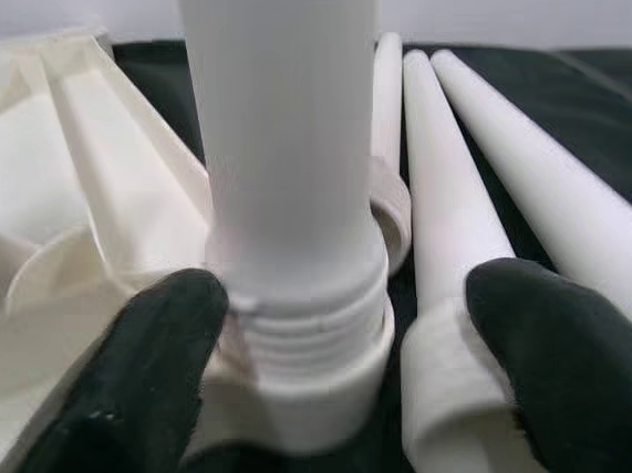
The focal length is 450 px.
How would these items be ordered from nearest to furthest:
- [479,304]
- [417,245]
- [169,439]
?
[169,439] < [479,304] < [417,245]

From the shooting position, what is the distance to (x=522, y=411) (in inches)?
2.80

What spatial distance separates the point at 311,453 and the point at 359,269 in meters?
0.055

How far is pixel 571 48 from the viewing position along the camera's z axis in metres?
0.488

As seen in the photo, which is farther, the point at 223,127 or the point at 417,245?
the point at 417,245

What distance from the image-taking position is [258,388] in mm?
104

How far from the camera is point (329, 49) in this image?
71 millimetres

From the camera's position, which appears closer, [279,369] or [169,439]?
[169,439]

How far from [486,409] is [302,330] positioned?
0.039 meters

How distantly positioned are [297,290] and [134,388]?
1.65 inches

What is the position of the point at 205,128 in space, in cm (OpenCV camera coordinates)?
(-2.1, -2.0, 8.4)

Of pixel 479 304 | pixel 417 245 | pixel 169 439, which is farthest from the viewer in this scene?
pixel 417 245

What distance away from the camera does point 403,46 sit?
1.626ft

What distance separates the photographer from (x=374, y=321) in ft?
0.350

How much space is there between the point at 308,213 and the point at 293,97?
24 mm

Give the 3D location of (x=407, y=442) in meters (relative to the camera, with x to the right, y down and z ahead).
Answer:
(0.019, 0.043, 0.093)

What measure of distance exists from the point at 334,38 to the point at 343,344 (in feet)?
0.213

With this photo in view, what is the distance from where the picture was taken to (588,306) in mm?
69

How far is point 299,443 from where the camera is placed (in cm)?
11.5

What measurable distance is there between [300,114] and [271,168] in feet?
0.037

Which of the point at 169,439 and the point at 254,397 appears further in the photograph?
the point at 254,397

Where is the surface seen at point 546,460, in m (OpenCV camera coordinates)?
(0.034, 0.033, 0.066)

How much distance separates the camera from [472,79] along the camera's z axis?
329mm
